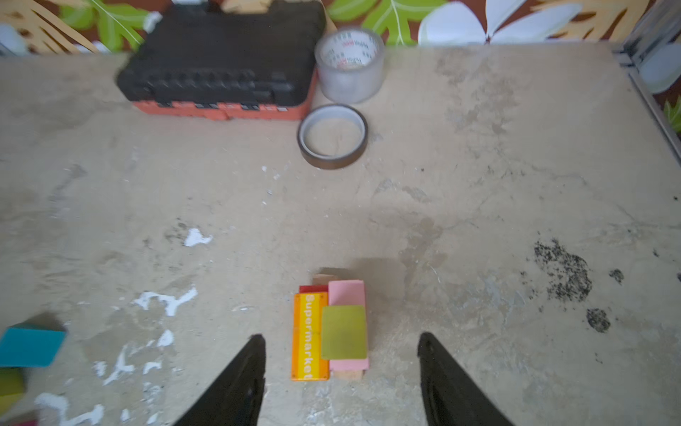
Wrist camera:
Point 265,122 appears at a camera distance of 34.3 cm.
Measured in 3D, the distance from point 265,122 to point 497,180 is 30.8 cm.
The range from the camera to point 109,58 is 44.3 cm.
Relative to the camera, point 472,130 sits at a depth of 31.0 cm.
